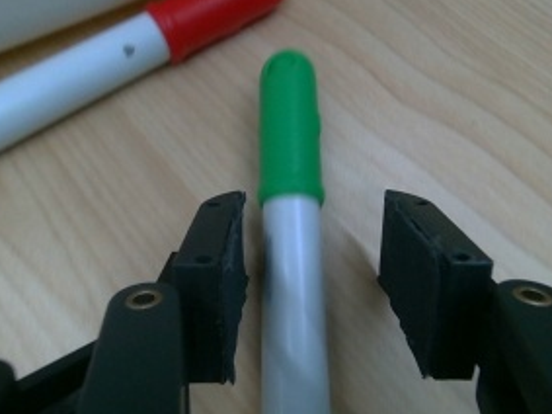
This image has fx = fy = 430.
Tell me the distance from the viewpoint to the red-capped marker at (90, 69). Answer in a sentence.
Its depth is about 11.4 cm.
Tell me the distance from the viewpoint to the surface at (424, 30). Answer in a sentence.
Its depth is about 14.4 cm.
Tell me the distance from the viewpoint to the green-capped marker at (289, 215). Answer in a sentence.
Its depth is about 10.2 cm.
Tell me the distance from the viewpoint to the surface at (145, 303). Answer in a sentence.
Its depth is about 6.6 cm.
